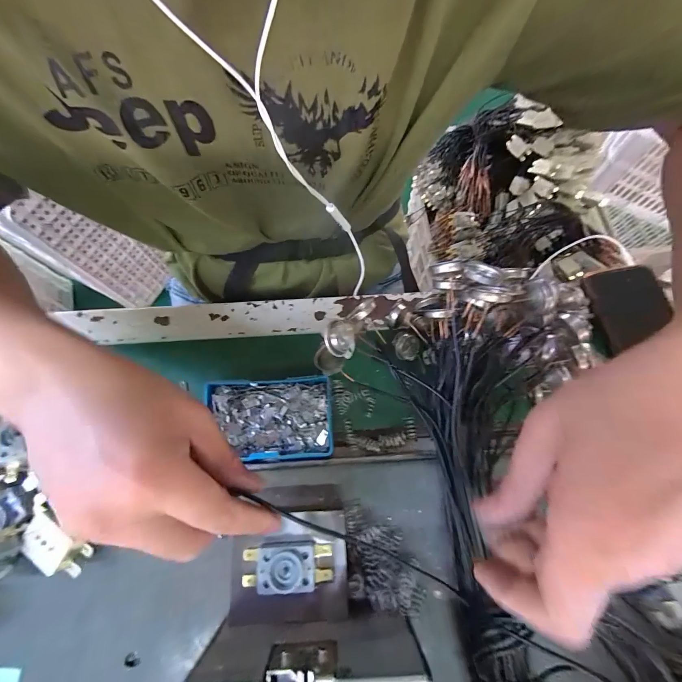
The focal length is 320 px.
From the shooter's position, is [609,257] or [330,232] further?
[609,257]

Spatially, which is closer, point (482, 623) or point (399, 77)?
point (399, 77)

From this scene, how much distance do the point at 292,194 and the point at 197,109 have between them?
0.09m

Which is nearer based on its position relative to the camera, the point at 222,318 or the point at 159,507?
the point at 159,507

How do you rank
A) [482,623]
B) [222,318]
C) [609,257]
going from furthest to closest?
[609,257] → [222,318] → [482,623]

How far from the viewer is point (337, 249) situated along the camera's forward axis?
0.36 meters

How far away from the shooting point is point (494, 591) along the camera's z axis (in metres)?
0.15

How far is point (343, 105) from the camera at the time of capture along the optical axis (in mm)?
193

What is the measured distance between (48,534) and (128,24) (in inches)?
12.63

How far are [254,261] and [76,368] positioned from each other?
22.6 cm

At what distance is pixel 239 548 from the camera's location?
0.22 metres

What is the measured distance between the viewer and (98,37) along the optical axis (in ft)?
0.53

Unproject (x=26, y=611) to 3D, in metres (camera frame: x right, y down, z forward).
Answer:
(-0.235, 0.202, 0.239)

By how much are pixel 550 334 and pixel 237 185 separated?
0.27 metres

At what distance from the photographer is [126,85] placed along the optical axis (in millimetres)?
182

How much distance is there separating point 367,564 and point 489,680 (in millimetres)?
94

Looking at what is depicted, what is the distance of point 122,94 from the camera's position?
0.18 metres

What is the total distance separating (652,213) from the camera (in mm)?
792

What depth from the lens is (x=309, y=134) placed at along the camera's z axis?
0.21 m

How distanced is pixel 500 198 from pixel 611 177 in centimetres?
35.2

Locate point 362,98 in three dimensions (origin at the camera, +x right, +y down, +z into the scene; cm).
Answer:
(1.3, -13.9, 18.4)

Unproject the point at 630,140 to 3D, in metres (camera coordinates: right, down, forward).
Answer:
(0.656, -0.454, 0.725)

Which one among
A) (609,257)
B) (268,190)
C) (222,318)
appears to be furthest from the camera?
(609,257)
